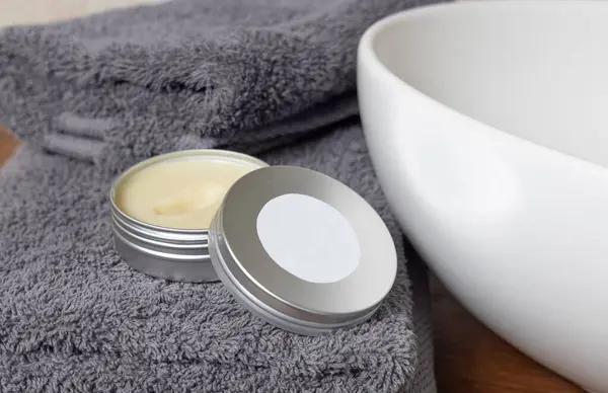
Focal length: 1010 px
**Question:** the depth at the pale yellow body butter seen at [178, 191]? Use cm.
**Answer:** 40 cm, roughly.

**Question:** the depth at the blank circular label seen at [308, 238]? Use cm.
**Answer:** 36 cm, roughly.

**Question:** What does the pale yellow body butter seen at [178, 191] measure lengthwise? Use cm.
**Answer:** Roughly 6 cm at its longest.

**Question:** wondering how long the blank circular label seen at [308, 238] is
Use cm.
**Answer:** close to 4 cm

